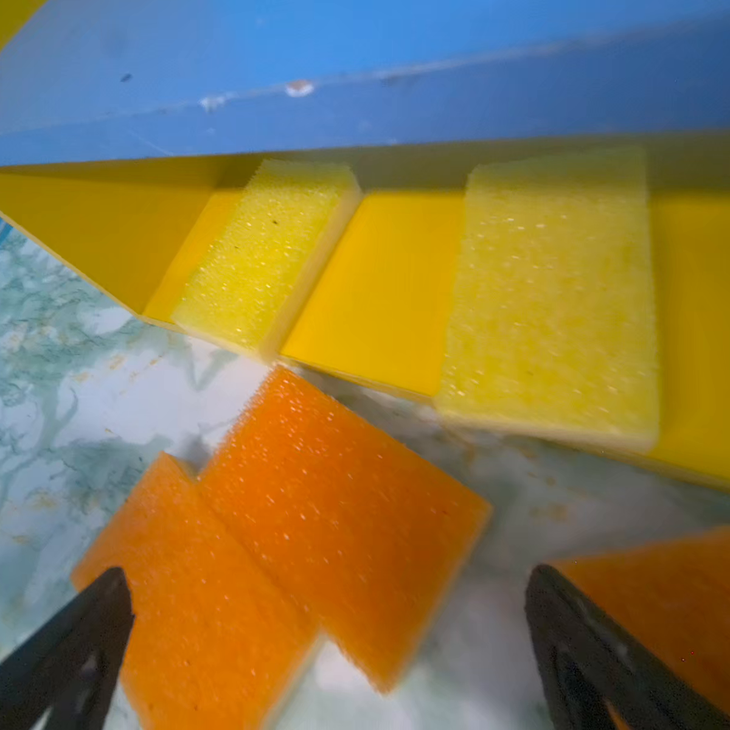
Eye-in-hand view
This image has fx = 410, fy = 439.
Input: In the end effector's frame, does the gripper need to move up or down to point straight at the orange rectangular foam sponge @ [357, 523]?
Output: down
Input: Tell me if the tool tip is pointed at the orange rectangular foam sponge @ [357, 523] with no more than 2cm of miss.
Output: no
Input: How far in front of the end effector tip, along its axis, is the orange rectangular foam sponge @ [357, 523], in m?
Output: 0.051
